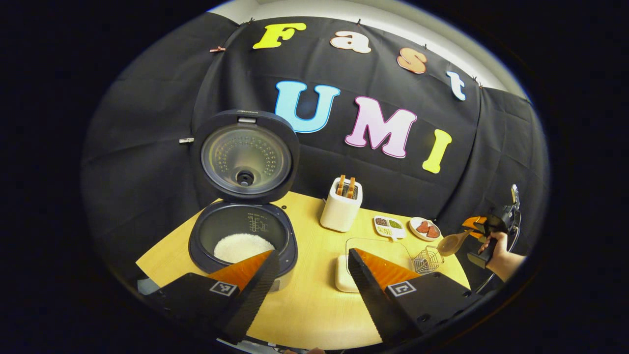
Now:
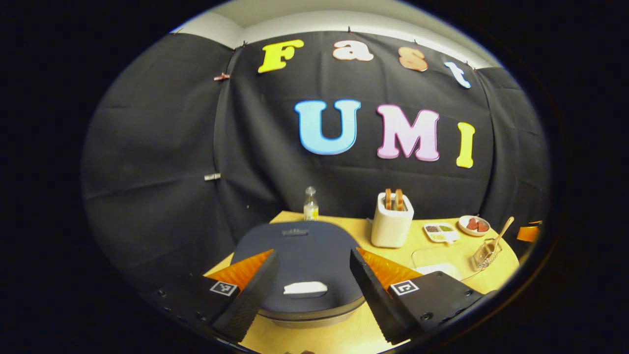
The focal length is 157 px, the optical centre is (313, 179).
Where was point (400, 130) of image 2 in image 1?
[372, 123]
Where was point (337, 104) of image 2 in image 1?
[317, 88]
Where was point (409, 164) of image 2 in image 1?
[374, 156]
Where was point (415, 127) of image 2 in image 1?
[388, 123]
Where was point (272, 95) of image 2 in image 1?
[259, 70]
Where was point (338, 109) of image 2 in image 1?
[317, 92]
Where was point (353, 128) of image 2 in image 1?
[327, 112]
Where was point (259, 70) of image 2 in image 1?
[254, 46]
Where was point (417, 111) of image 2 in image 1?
[395, 109]
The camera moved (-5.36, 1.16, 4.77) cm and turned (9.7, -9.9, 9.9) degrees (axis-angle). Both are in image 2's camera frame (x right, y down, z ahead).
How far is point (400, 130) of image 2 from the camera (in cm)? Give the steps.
Match in image 1: (372, 123)
Lens distortion: too large to triangulate
Depth ≈ 63.6 cm
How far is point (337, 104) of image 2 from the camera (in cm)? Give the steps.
Match in image 1: (317, 88)
Lens distortion: too large to triangulate
Depth ≈ 67.2 cm
